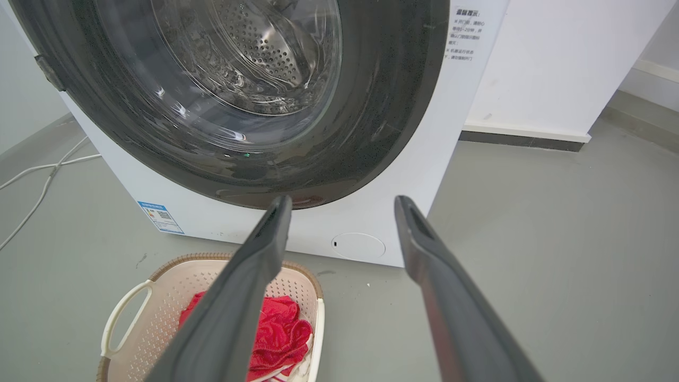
* **pixel <341, 207> depth from viewpoint:** 47.4 centimetres
* **pixel <564, 359> to pixel <341, 207> straight line:** 51.6 centimetres
* **pixel <49, 310> depth (from camera):** 54.3 centimetres
* **distance camera to pixel <154, 266>:** 62.1 centimetres
* **pixel <152, 43> observed depth:** 34.8 centimetres
* **pixel <564, 359> depth (from camera):** 47.2 centimetres
* **estimated depth of pixel <525, 231>:** 68.7 centimetres
* **pixel <322, 148> depth (from camera):** 35.7 centimetres
